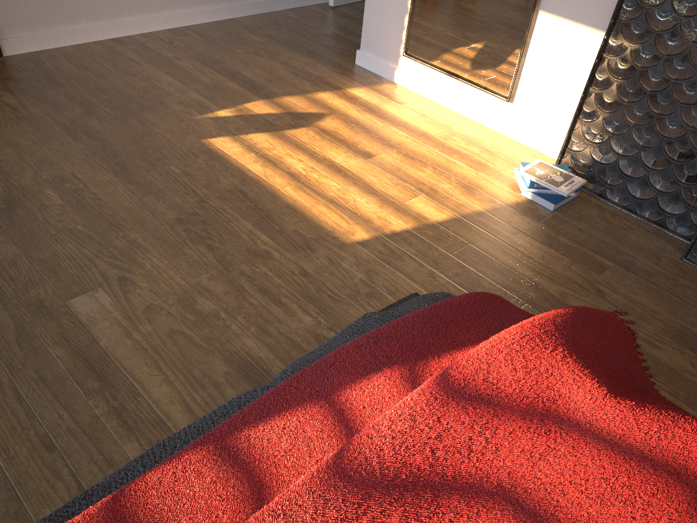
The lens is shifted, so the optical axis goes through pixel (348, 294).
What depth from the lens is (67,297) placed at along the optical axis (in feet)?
5.88

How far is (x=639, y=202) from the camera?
2.43 meters

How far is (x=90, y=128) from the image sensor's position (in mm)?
2585

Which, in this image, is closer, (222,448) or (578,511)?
(578,511)

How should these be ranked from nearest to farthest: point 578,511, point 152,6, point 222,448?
1. point 578,511
2. point 222,448
3. point 152,6

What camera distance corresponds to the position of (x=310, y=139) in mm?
2701

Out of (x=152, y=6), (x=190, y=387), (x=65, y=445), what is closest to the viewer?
(x=65, y=445)

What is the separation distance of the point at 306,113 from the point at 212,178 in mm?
751

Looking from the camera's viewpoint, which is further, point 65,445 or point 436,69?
point 436,69

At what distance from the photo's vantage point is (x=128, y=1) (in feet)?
11.1

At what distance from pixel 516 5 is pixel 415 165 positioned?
32.6 inches

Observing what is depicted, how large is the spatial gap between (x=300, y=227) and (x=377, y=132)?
88cm

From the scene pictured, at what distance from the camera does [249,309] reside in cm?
183

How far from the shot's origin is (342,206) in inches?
90.8

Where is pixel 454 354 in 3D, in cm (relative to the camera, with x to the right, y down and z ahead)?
(18, 10, 103)

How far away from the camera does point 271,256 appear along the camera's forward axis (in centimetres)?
203

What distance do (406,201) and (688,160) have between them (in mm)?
1055

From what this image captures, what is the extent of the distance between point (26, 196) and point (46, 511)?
4.25 ft

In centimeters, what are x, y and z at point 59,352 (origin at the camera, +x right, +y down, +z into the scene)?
(-78, 16, 163)

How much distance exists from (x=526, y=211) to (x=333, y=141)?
0.90 m

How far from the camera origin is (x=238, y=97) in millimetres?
2962

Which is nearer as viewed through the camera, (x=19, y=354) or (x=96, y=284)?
(x=19, y=354)

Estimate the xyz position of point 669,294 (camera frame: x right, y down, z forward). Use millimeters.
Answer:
(1110, -1, 2084)
